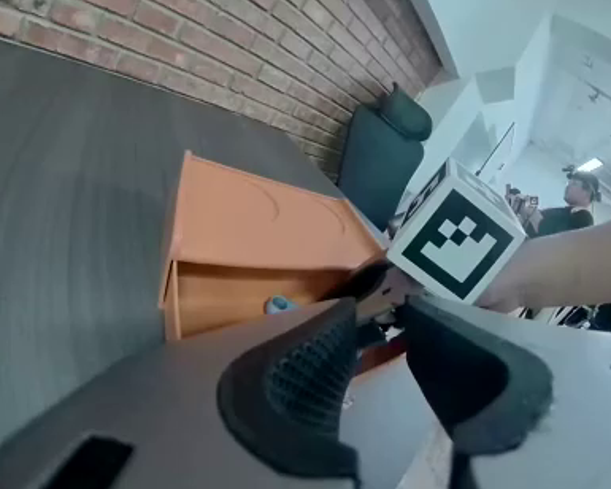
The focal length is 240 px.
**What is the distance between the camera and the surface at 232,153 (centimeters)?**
47.4 centimeters

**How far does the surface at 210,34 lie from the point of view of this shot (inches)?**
17.4 inches

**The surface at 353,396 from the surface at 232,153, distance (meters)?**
0.455 meters

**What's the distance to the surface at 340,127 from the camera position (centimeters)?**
88.7 centimeters

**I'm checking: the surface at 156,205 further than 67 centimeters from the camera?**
no

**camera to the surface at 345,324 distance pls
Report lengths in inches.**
4.0 inches

